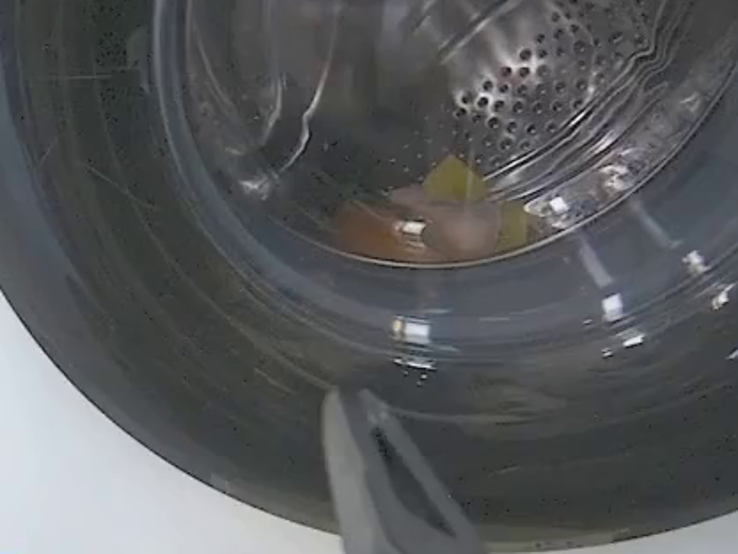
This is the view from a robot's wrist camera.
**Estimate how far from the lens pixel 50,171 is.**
Roughly 38.1 cm.

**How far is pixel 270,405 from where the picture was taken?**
Roughly 43.5 cm.

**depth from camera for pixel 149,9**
Looks like 39.3 cm.

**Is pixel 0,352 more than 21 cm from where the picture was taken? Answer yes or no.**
yes

